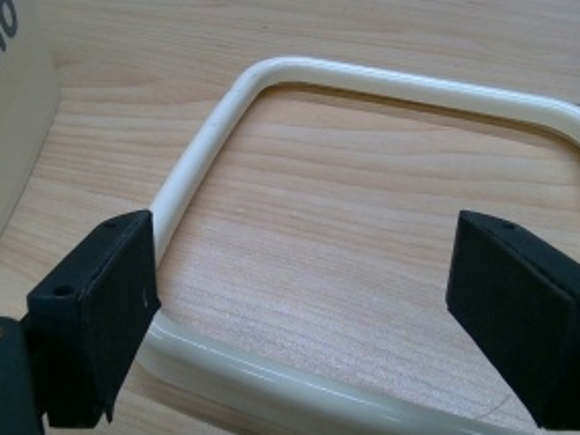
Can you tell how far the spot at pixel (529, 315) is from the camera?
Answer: That's 3.0 inches.
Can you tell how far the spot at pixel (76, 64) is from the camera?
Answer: That's 9.0 inches.
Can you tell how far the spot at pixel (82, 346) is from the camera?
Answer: That's 2.5 inches.
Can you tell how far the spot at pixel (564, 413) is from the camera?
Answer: That's 2.8 inches.
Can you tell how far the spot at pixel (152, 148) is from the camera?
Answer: That's 7.3 inches.
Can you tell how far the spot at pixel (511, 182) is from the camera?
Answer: That's 7.2 inches.
